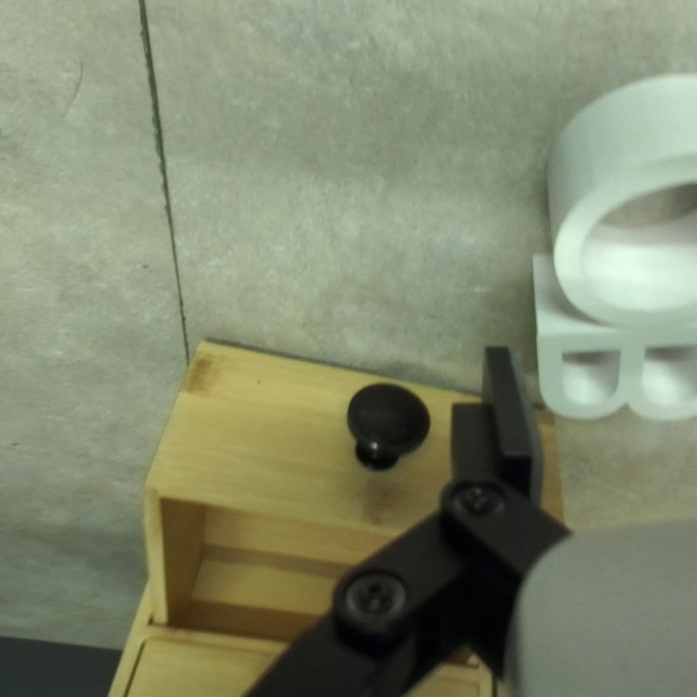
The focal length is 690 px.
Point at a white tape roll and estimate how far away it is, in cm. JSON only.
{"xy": [662, 144], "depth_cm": 17.6}
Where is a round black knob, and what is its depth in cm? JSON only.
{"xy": [387, 412], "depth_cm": 25.0}
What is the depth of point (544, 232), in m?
0.241
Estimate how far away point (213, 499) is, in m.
0.238
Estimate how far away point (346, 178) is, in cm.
22.8
